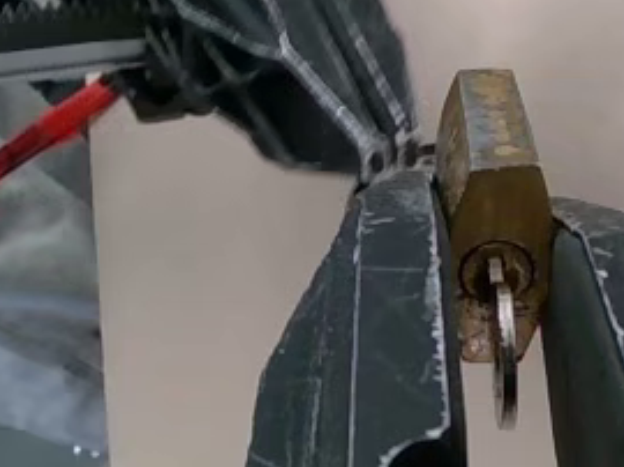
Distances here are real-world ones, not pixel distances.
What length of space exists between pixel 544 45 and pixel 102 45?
13.4 cm

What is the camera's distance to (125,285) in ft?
0.991

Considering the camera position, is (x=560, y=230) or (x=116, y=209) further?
(x=116, y=209)

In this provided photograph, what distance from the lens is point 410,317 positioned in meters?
0.069

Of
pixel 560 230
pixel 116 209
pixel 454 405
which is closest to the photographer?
pixel 454 405

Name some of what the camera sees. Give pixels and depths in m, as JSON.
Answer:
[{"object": "brass padlock", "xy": [493, 183], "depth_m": 0.086}]

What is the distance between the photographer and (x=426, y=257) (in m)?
0.077

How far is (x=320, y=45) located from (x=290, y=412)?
0.080 meters

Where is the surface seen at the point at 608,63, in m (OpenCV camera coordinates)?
(0.080, -0.046, 0.238)

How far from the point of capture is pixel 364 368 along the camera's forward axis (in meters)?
0.065

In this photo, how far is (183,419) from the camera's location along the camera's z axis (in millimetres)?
261

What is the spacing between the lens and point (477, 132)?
92 mm

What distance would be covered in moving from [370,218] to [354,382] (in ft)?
0.076

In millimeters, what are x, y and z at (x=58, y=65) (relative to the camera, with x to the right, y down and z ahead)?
(-46, -31, 172)

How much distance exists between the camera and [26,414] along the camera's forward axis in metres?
0.897

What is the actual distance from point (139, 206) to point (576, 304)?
26.0 cm

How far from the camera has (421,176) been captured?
0.096 metres
